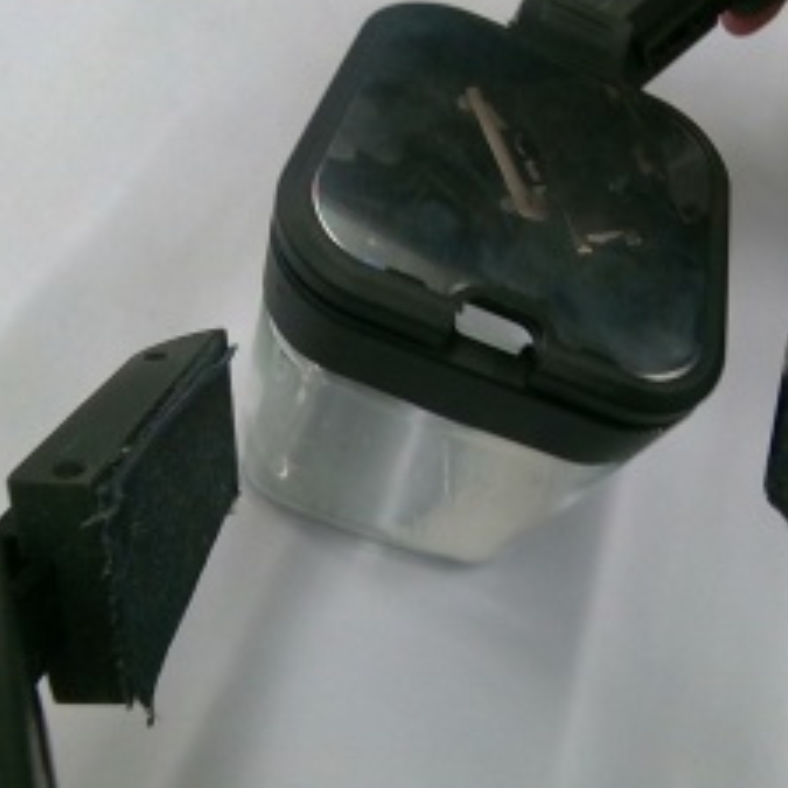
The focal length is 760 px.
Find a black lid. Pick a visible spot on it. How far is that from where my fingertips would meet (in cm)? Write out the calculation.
Where the fingertips would meet: pixel (495, 381), depth ~ 11.2 cm
Black lid: pixel (495, 267), depth ~ 11.3 cm
Forward = object depth - fingertip depth = 11.3 - 11.2 = 0.1 cm
Right of the fingertips ~ 0.0 cm
Down from the fingertips ~ -1.7 cm
Straight-line distance = sqrt(forward**2 + right**2 + down**2) = sqrt(0.1**2 + 0.0**2 + (-1.7)**2) = 1.7 cm
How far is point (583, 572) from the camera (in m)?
0.190
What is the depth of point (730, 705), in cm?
18.4
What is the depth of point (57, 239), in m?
0.193
